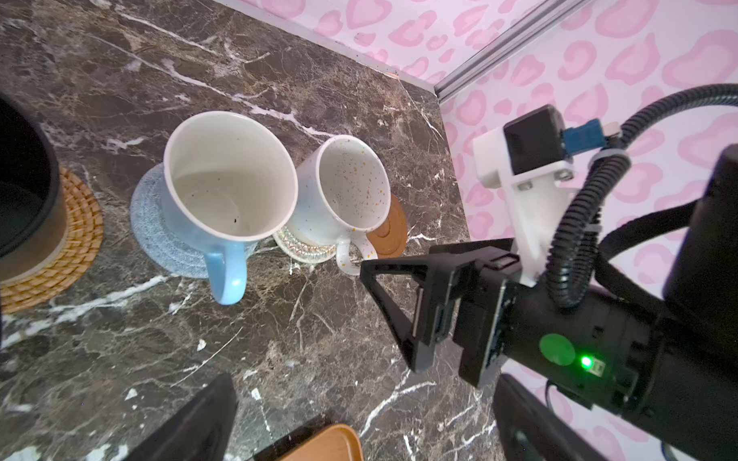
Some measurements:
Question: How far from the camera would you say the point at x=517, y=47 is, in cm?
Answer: 54.7 centimeters

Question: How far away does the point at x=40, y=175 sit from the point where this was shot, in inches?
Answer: 5.0 inches

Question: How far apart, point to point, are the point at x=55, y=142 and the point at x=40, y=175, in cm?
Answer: 11.4 centimeters

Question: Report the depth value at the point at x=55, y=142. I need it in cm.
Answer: 20.1 centimeters

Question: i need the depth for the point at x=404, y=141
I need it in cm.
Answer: 49.8 centimeters

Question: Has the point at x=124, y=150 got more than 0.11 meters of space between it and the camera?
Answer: Yes

